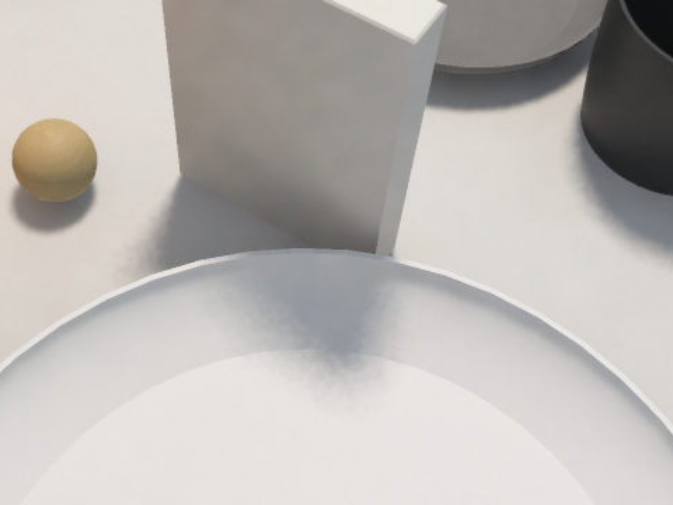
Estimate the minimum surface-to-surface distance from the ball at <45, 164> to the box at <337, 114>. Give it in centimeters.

3.0 centimetres

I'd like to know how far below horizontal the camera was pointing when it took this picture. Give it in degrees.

57°

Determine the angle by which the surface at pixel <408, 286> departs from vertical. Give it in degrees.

41°

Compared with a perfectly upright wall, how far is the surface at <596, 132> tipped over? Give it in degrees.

9°

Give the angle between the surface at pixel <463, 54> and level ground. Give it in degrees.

0°

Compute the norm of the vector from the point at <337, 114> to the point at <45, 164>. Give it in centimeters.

11.6 centimetres

